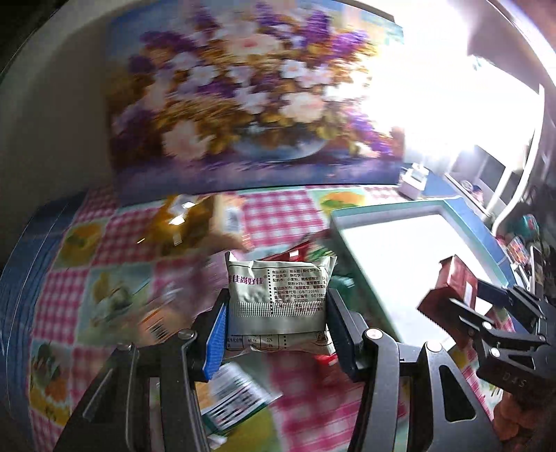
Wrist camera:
<question>Say which is more distant from the camera: the white packet near 278,299 or the spot at 234,218.</question>
<answer>The spot at 234,218.</answer>
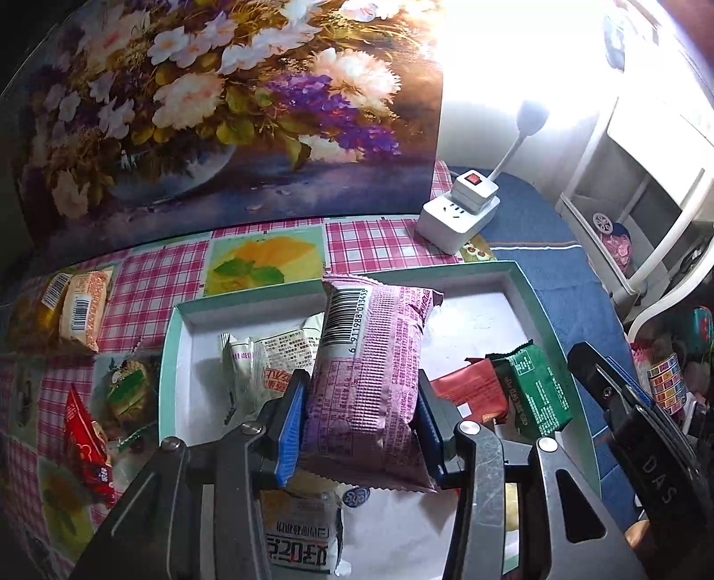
<question>Say which is more distant from the camera: the teal-rimmed white tray near 251,307 or the pink snack packet near 365,392.</question>
<answer>The teal-rimmed white tray.</answer>
